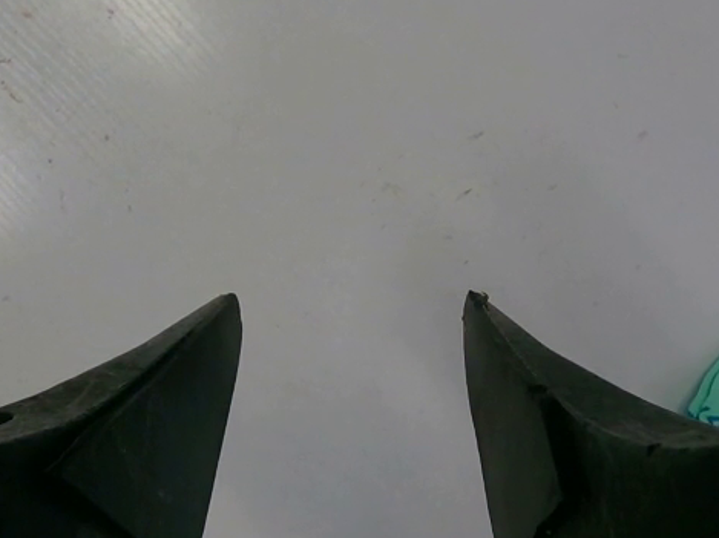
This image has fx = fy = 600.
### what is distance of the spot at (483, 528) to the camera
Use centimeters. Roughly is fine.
About 41 cm.

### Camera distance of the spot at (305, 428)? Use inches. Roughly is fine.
15 in from the camera.

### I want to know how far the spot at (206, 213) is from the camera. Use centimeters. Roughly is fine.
34 cm.

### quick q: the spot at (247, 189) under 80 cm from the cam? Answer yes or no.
yes

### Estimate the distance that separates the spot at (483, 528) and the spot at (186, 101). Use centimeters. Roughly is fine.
It comes to 33 cm.

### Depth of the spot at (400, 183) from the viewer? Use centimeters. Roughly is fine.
About 36 cm.

